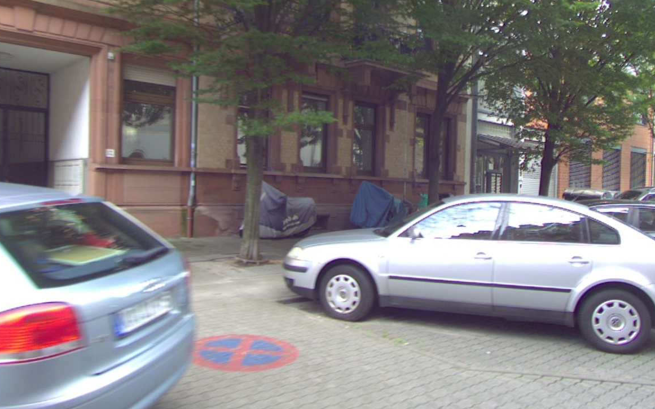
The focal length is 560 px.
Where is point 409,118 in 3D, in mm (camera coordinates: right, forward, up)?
(2579, 17730, 2606)

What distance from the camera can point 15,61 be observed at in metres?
12.1

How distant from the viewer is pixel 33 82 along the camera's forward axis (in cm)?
1437

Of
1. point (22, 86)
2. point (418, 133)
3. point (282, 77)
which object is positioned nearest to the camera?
point (282, 77)

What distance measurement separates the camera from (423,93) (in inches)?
712

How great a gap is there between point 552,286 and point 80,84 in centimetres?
1023

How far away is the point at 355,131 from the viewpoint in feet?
52.1

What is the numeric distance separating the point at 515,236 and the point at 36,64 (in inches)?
442

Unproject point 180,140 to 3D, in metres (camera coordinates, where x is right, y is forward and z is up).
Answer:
(-3.32, 12.45, 1.39)

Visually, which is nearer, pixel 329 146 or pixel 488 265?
pixel 488 265

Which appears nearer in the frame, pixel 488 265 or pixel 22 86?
pixel 488 265

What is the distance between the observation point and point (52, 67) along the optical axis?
12801 mm

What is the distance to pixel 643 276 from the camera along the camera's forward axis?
5.50m

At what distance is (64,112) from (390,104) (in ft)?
29.7

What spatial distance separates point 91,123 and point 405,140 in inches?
377

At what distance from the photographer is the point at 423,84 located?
704 inches

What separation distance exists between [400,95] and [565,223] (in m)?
11.9

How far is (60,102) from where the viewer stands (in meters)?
12.7

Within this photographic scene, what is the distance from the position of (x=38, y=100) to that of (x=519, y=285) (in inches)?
509

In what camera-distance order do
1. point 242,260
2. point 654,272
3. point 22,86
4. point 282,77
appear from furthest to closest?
point 22,86 > point 242,260 > point 282,77 > point 654,272

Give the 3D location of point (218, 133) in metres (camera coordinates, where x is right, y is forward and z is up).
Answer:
(-2.53, 12.82, 1.58)

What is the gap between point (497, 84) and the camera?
18.0 m

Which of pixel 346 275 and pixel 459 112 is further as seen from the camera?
pixel 459 112
